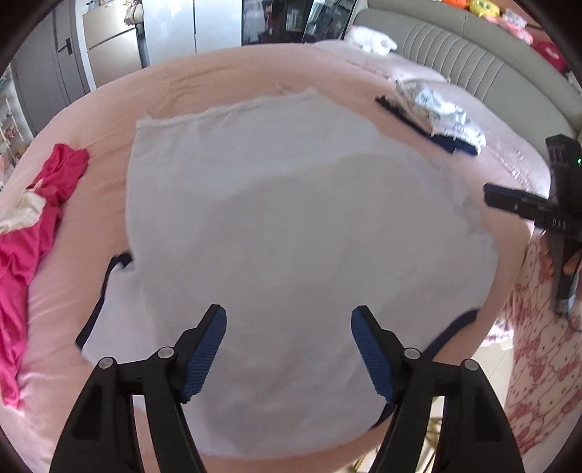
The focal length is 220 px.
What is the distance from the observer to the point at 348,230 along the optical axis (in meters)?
0.238

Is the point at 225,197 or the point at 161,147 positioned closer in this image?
the point at 225,197

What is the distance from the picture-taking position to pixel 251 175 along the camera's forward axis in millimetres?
269

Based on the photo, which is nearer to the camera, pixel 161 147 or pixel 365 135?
pixel 161 147

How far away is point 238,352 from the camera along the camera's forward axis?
16.7 cm

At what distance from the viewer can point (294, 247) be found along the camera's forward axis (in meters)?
0.222

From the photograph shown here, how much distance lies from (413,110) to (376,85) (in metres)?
0.337

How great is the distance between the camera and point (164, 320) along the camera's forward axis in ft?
0.565

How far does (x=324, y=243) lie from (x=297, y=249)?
0.030m

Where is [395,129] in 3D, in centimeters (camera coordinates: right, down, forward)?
(22.7, -25.3, 38.8)

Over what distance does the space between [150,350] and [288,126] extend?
1.214 ft

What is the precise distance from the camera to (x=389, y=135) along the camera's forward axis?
366 mm

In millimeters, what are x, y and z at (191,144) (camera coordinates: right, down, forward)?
(-151, -162, 299)

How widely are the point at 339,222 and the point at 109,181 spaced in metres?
0.341

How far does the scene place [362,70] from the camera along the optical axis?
0.653 m

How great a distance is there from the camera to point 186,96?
0.400 metres

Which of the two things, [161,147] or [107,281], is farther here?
[161,147]

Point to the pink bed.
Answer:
(91, 203)
